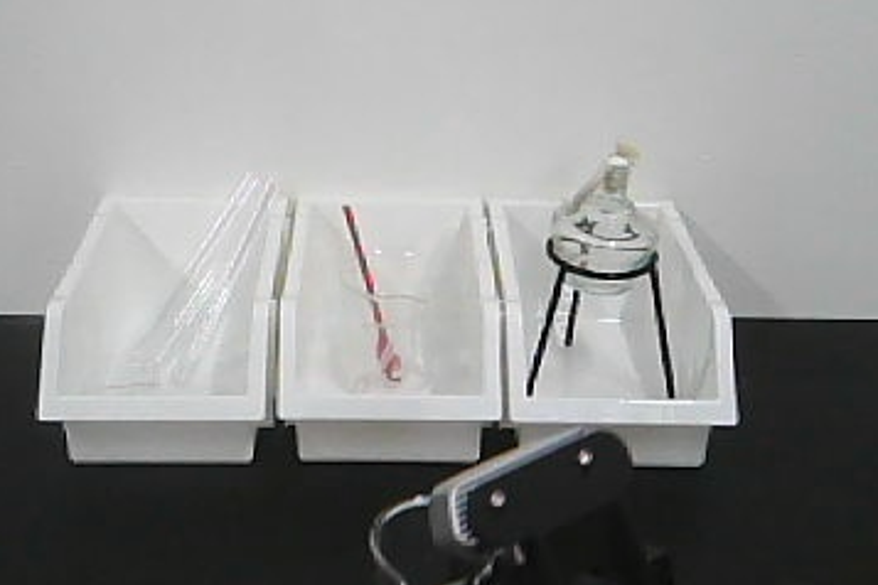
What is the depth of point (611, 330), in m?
1.027
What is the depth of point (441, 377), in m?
0.966
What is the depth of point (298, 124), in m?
0.985
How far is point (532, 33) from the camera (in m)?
0.950
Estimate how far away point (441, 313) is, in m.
1.027
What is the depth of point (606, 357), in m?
0.992
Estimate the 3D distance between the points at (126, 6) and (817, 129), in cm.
56.3
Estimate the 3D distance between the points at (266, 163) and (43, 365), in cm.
26.4
